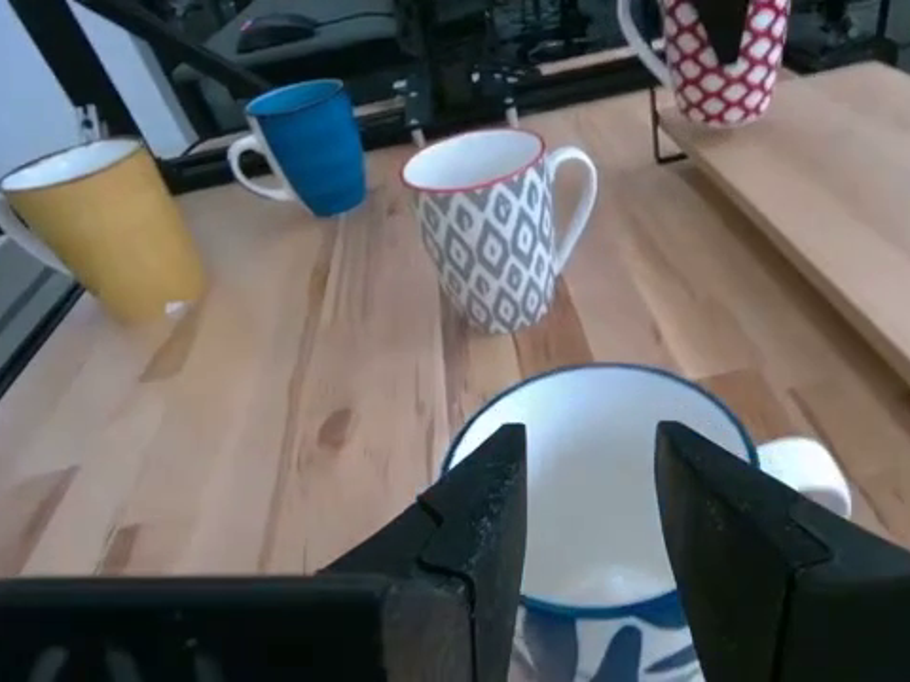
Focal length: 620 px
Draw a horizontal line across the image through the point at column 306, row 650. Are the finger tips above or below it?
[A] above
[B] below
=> [A] above
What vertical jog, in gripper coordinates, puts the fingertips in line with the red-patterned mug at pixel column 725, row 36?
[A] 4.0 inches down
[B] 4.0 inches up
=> [B] 4.0 inches up
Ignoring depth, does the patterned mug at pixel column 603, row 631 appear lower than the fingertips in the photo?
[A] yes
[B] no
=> [A] yes
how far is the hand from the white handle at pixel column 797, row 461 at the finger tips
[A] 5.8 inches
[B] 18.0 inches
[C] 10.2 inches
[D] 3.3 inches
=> [D] 3.3 inches
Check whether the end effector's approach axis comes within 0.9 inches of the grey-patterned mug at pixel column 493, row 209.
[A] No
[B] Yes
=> [A] No
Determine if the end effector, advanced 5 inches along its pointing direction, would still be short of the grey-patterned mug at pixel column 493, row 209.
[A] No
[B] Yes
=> [B] Yes
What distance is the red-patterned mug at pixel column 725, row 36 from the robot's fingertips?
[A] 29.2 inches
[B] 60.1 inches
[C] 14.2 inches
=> [C] 14.2 inches
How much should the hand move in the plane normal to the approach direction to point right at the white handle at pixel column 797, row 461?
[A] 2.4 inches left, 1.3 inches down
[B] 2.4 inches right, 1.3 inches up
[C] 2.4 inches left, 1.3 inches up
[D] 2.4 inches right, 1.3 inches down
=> [D] 2.4 inches right, 1.3 inches down
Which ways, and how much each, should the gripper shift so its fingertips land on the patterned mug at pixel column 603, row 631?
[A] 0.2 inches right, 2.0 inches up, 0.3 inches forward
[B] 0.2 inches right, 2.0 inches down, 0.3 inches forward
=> [B] 0.2 inches right, 2.0 inches down, 0.3 inches forward
